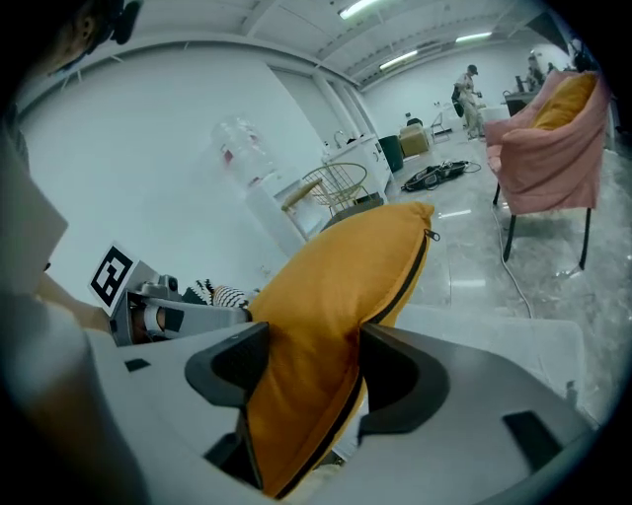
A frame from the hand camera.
(1) Need depth of the spot at (319,119) from the camera. Give it in inches.
Solution: 79.8 in.
(2) Is the spot at (174,251) more than 51 in from where the picture was taken?
Solution: No.
(3) What's the camera depth reading for the spot at (295,179), in inches?
Solution: 36.0 in.
(4) closer one? the spot at (369,159) / the spot at (317,127)
Solution: The spot at (369,159).
(5) How far off is the spot at (198,234) from whoever took this picture, in inches?
Solution: 29.9 in.
(6) How far is the spot at (273,243) from the spot at (319,119), in inches?
Solution: 93.4 in.
